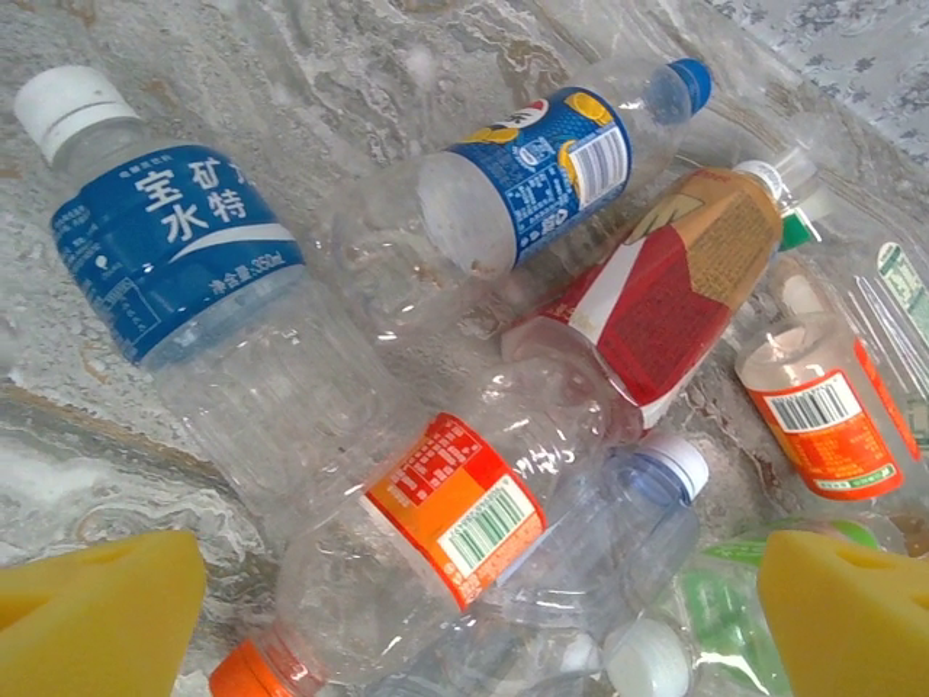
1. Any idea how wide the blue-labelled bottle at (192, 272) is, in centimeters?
Looks like 6.0 centimeters.
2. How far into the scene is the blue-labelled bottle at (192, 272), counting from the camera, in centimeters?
Its depth is about 16.0 centimeters.
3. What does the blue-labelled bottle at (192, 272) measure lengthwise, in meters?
Somewhere around 0.157 meters.
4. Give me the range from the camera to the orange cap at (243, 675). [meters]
Its depth is about 0.169 meters.
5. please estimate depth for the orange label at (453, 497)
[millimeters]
186 millimeters.
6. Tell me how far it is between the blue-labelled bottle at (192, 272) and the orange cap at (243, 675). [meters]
Around 0.120 meters, point to point.
